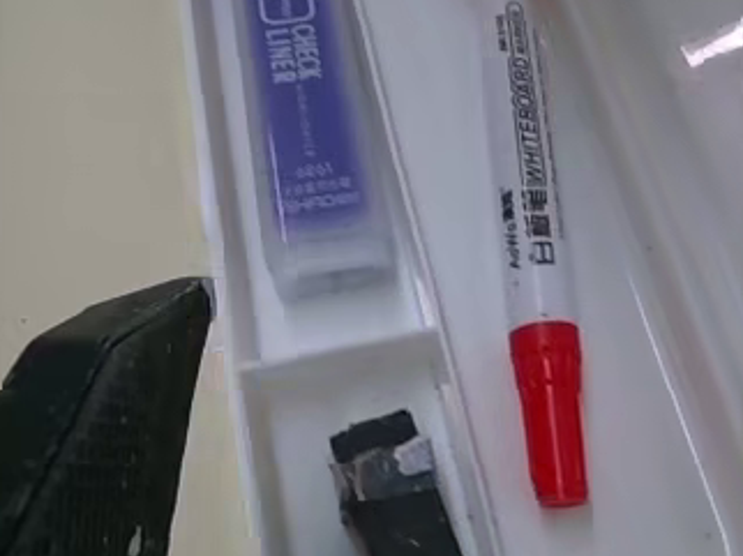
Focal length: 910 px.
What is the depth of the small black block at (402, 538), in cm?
15.3
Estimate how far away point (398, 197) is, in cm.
19.7
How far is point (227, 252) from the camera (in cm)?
18.6
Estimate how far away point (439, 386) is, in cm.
17.6
